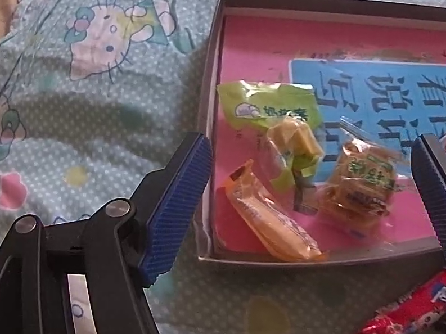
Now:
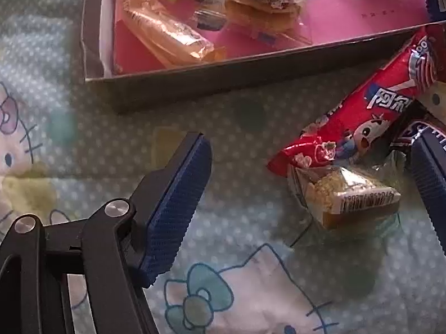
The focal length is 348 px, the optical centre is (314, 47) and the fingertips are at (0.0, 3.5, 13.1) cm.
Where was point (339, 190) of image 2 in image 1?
out of view
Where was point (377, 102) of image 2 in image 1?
[440, 297]
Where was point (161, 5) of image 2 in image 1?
[267, 191]
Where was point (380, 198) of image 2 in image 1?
out of view
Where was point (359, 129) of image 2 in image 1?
[423, 317]
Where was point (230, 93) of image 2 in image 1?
[317, 272]
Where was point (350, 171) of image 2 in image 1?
out of view
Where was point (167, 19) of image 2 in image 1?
[274, 211]
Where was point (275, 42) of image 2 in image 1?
[364, 239]
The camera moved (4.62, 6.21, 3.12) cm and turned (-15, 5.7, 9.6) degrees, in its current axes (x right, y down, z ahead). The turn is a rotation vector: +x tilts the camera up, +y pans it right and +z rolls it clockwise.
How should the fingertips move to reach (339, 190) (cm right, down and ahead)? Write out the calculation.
Same point in image 1: out of view, so can't triangulate
Depth by eye ≈ 13.4 cm
Right of the camera ≈ 1.0 cm
Down from the camera ≈ 5.9 cm
Offset = (right, down, depth) − fingertips = (1.0, 5.9, 13.4) − (0.0, 3.5, 13.1) = (1.0, 2.4, 0.3) cm
Would closing now pinch that exact spot? no
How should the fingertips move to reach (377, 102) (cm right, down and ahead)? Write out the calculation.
Same point in image 1: (440, 297)
Lens distortion: too large to triangulate
Depth by eye ≈ 16.4 cm
Right of the camera = (x − centre x) × depth ÷ focal length = (377 − 314) × 16.4 ÷ 348 = 3.0 cm
Down from the camera = (y − centre y) × depth ÷ focal length = (102 − 47) × 16.4 ÷ 348 = 2.6 cm
Offset = (right, down, depth) − fingertips = (3.0, 2.6, 16.4) − (0.0, 3.5, 13.1) = (3.0, -0.9, 3.3) cm
Would closing now pinch that exact spot? no
